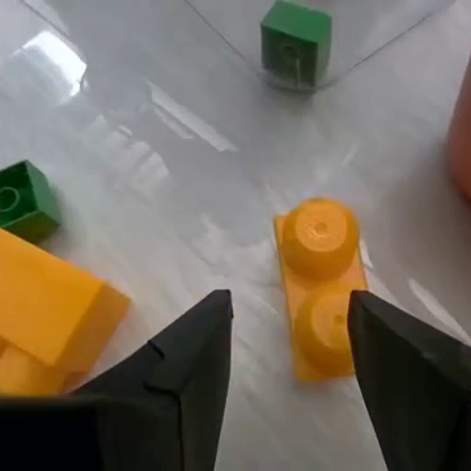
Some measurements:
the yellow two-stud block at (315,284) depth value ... 15.1 cm
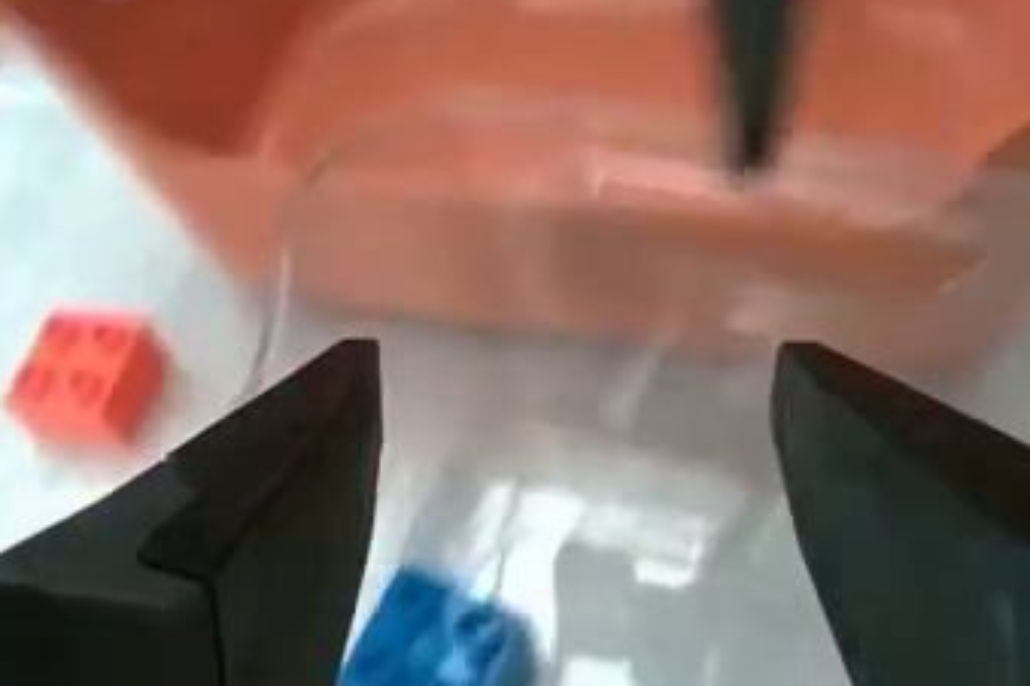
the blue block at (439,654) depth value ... 20.9 cm
